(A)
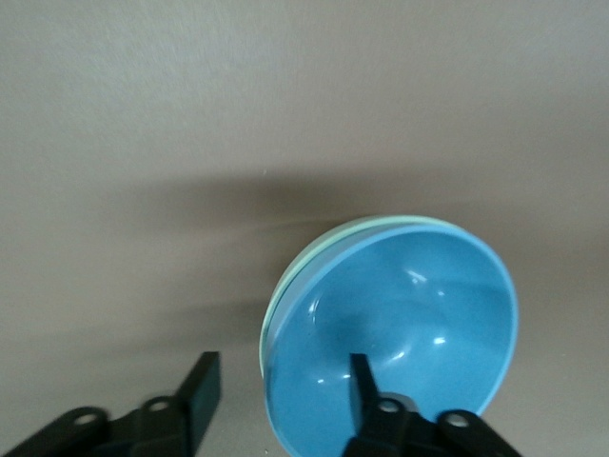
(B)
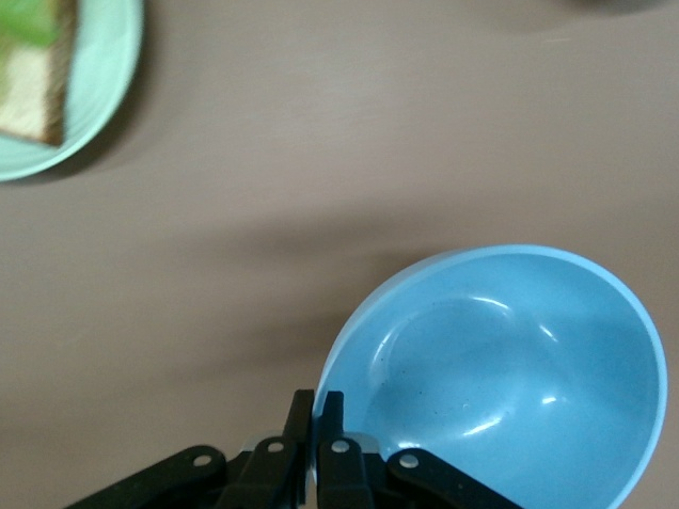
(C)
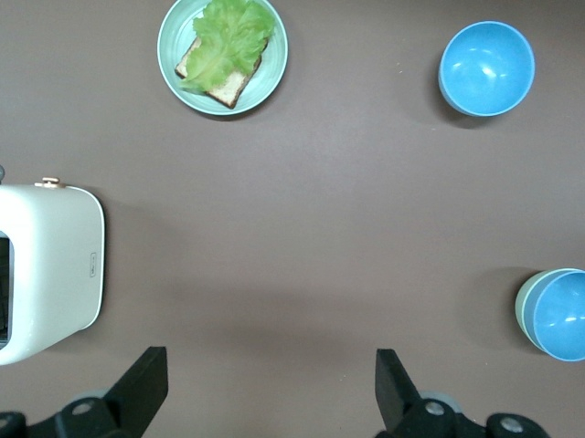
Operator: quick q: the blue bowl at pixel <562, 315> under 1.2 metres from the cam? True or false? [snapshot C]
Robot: True
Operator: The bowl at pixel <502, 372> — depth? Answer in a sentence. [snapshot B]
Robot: The z-distance from the camera to the bowl at pixel <502, 372> is 0.180 metres.
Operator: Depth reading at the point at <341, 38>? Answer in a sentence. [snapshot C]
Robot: Measured from the camera, the point at <341, 38> is 0.557 metres away.
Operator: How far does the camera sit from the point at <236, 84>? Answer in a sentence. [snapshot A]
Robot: Relative to the camera, the point at <236, 84> sits at a depth of 0.195 metres.
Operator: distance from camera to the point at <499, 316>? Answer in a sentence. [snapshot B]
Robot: Along the camera's viewing axis, the point at <499, 316> is 0.177 metres out.
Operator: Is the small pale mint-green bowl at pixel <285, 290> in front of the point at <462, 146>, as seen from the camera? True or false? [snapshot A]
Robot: True
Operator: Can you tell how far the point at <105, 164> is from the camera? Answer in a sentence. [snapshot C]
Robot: The point at <105, 164> sits 0.575 metres from the camera.
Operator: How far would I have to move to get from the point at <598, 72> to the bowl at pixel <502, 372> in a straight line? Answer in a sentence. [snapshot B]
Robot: The vector from the point at <598, 72> to the bowl at pixel <502, 372> has a length of 0.218 metres.
